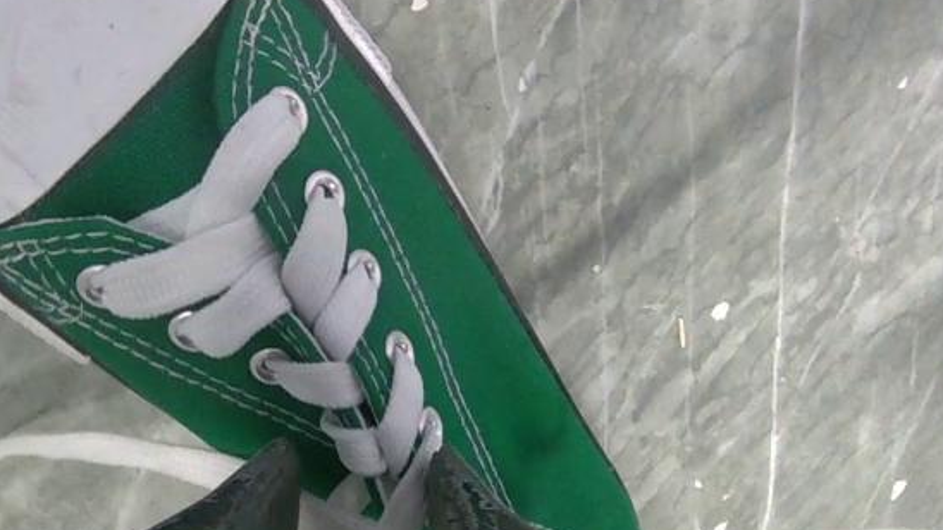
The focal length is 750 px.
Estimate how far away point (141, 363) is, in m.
0.14
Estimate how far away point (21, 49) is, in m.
0.12
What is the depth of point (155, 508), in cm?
19.8
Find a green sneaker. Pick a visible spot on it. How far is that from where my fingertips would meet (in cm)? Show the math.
Where the fingertips would meet: at (363, 454), depth ≈ 14.9 cm
Green sneaker: at (119, 116), depth ≈ 12.3 cm
Forward = object depth - fingertip depth = 12.3 - 14.9 = -2.6 cm
Right of the fingertips ≈ -4.0 cm
Down from the fingertips ≈ -5.9 cm
Total distance = √(forward² + right² + down²) = √((-2.6)² + (-4.0)² + (-5.9)²) = 7.6 cm
